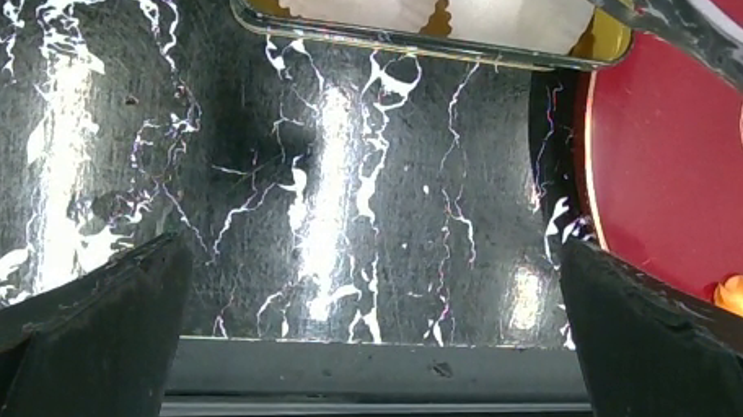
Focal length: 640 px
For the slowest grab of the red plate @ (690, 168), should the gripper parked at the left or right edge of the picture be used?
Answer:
left
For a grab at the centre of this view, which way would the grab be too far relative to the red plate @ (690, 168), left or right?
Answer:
left
